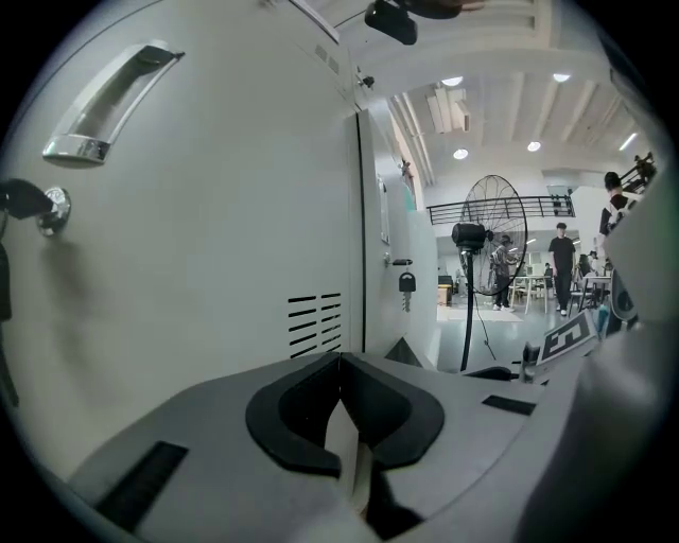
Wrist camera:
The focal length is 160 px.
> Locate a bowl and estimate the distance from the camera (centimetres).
No bowl visible
